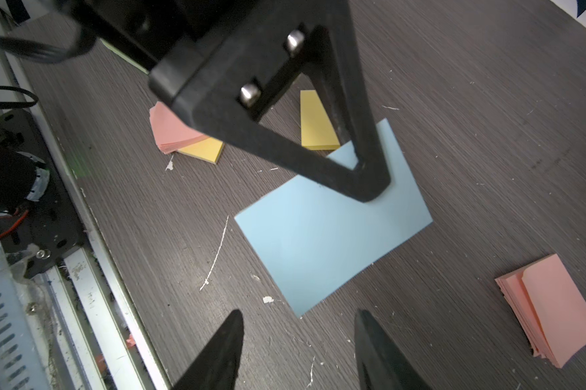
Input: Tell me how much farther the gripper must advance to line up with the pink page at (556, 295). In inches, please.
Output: 3.9
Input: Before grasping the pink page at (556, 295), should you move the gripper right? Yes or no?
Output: Yes
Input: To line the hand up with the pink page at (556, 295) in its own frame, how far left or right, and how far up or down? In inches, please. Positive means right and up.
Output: (10.2, -3.9)
